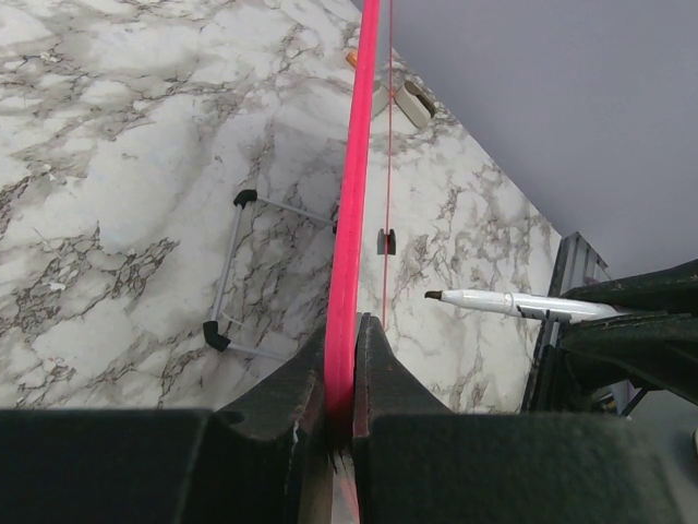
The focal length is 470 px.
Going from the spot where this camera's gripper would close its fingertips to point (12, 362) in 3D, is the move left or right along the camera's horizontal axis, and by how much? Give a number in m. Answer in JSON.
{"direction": "left", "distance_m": 0.196}

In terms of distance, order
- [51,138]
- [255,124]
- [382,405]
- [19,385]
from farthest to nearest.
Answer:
[255,124]
[51,138]
[19,385]
[382,405]

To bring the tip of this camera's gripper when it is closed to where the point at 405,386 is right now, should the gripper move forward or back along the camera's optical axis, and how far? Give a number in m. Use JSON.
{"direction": "back", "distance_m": 0.062}

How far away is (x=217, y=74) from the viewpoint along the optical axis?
498 mm

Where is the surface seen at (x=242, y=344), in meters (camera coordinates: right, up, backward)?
(-0.082, -0.064, -0.370)

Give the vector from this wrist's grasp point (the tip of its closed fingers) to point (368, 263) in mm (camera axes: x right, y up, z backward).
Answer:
(21, 19, -348)

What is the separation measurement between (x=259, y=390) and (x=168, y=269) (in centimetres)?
30.2

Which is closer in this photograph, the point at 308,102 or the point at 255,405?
the point at 255,405

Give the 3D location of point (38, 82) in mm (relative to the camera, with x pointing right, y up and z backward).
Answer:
(-242, 140, -377)

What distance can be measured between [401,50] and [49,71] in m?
0.573

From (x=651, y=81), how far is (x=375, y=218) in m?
0.478

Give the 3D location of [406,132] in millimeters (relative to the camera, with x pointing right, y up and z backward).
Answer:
(82, 183, -668)

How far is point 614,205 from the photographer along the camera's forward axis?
0.778 meters

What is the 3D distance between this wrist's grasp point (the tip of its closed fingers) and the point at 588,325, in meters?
0.109

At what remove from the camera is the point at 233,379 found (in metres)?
0.353

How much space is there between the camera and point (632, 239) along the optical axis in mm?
796

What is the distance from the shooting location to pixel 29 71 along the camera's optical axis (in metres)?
0.376

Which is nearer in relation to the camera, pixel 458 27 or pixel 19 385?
pixel 19 385

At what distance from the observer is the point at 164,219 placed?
1.253 feet

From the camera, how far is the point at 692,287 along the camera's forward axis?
18.1cm

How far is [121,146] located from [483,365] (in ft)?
1.380

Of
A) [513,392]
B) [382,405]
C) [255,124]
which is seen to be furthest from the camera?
[513,392]

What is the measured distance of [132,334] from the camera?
32.6 centimetres

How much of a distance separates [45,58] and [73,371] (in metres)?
0.260

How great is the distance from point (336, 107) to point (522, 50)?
13.30 inches

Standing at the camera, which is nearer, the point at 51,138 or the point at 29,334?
the point at 29,334

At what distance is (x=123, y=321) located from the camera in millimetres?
327
